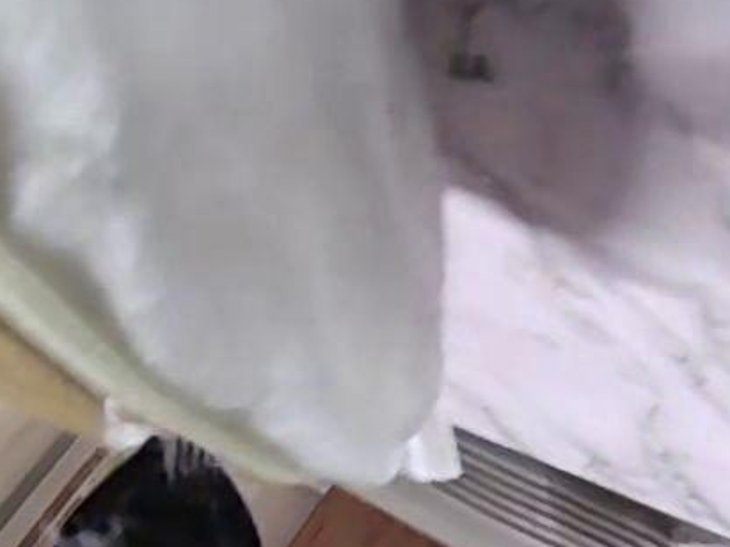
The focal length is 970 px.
What's farther from the viewpoint: the point at x=624, y=301 or the point at x=499, y=503?
(A) the point at x=499, y=503 (B) the point at x=624, y=301

(A)

What's farther from the viewpoint: the point at x=565, y=244 or the point at x=512, y=460?
(A) the point at x=512, y=460 (B) the point at x=565, y=244

(A)

What's farther from the viewpoint: the point at x=333, y=496 or the point at x=574, y=190?
(A) the point at x=333, y=496 (B) the point at x=574, y=190

(A)

I want to know how far the point at x=512, y=523 is from the camera.
(A) 499 mm (B) 1029 mm

(A)

What is the direct line distance between the point at x=574, y=190 and the point at x=499, y=503?
(A) 98 mm (B) 289 mm (C) 140 mm (D) 201 mm

(B)

Compute the norm of the vector from the point at x=512, y=523 to the point at x=624, y=301.
(A) 113 mm (B) 25 mm (C) 53 mm (D) 242 mm

(D)

